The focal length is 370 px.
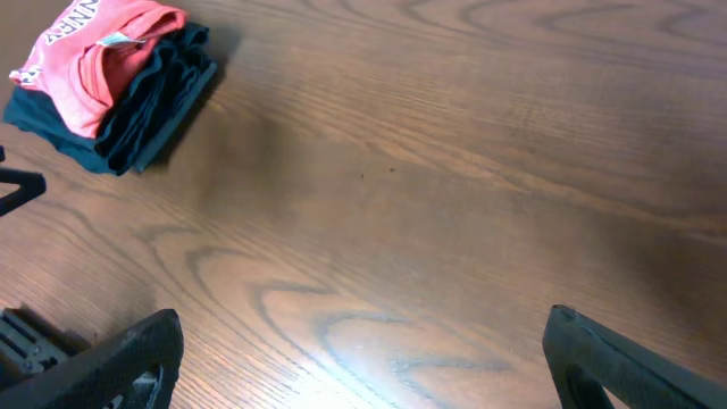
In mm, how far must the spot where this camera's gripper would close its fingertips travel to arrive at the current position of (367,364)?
323

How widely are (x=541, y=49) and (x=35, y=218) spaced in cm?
81.1

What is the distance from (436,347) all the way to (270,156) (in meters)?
0.329

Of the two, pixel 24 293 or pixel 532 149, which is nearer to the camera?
pixel 532 149

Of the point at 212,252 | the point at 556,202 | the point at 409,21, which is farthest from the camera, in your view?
the point at 409,21

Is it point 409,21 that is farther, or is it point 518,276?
point 409,21

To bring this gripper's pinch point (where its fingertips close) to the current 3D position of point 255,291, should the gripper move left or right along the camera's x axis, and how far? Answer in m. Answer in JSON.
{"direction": "left", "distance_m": 0.129}

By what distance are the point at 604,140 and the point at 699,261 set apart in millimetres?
148

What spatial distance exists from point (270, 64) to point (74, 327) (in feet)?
1.560

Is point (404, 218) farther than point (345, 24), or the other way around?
point (345, 24)

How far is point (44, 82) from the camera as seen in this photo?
495 millimetres

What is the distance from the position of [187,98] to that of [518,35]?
0.490m

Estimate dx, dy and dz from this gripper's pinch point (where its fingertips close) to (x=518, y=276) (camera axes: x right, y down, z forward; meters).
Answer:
(0.164, 0.041, 0.285)

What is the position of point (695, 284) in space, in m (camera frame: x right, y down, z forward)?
(0.310, 0.075, 0.337)

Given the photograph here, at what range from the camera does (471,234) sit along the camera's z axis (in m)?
0.408

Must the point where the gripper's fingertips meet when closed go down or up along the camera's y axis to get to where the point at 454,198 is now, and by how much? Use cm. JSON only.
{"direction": "up", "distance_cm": 4.0}

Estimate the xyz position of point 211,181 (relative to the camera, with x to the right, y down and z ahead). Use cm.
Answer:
(-21.5, -3.1, 53.3)

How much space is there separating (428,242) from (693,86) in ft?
1.107

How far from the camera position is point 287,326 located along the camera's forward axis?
1.395 feet

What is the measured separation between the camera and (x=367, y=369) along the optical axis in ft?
1.266

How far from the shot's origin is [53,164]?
640 millimetres

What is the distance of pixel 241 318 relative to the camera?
0.443 m

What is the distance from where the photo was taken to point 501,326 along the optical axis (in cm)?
36.7

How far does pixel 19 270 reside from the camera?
56.9cm

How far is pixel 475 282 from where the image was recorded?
389mm

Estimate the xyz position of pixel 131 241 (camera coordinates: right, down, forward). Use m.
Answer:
(-0.332, 0.056, 0.531)

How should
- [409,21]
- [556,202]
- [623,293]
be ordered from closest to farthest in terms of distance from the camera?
[623,293]
[556,202]
[409,21]
